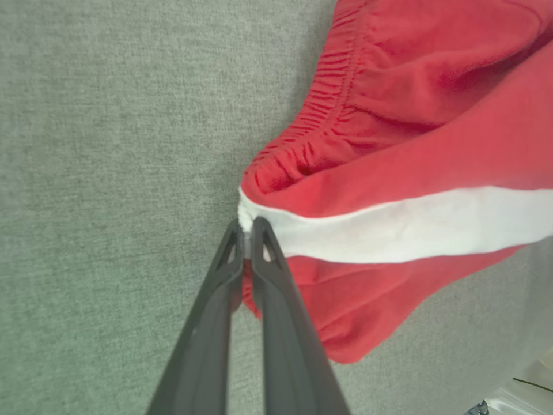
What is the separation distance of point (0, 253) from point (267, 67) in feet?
0.414

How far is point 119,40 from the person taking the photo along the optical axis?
0.099m

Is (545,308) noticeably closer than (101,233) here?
No

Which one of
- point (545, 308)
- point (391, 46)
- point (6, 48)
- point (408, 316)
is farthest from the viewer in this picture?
point (545, 308)

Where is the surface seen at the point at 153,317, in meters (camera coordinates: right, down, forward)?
(-0.048, 0.043, 0.102)

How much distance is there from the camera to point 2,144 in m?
0.081

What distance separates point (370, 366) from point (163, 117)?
6.60 inches

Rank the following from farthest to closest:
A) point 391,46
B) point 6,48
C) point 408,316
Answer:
point 408,316, point 391,46, point 6,48

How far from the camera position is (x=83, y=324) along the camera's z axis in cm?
9.1

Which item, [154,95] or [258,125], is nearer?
[154,95]

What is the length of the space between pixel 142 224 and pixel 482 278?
0.231m

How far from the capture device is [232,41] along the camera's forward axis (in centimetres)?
12.1

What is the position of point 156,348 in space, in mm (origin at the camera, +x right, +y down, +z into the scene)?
(-47, 56, 103)

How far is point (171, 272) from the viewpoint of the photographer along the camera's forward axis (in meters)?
0.105

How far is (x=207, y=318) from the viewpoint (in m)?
0.065

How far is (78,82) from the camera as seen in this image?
9.2cm

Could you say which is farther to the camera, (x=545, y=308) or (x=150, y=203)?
(x=545, y=308)

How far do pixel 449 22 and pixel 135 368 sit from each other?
0.212 metres

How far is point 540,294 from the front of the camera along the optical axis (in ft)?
0.860

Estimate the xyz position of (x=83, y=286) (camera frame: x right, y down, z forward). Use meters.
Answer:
(-0.069, 0.028, 0.091)

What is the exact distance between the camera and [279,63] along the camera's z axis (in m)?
0.131

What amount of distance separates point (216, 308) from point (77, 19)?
11.2cm
